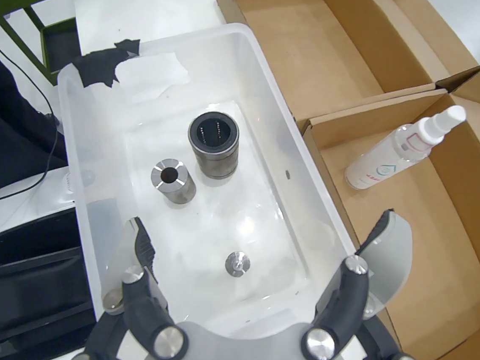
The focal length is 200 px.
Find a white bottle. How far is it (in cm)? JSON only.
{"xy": [410, 143], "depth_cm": 17.5}
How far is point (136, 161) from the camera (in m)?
0.27
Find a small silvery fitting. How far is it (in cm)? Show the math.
Pixel: (169, 176)
Opposite edges: (163, 194), (186, 167)
Span in pixels = √((186 − 163)² + (194 − 167)²) = 35 px
Physical span ≈ 3.6 cm
Depth = focal length × physical span ÷ span in pixels = 200 × 3.6 ÷ 35 = 20.6 cm
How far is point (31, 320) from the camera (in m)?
0.45
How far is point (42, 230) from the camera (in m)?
0.49
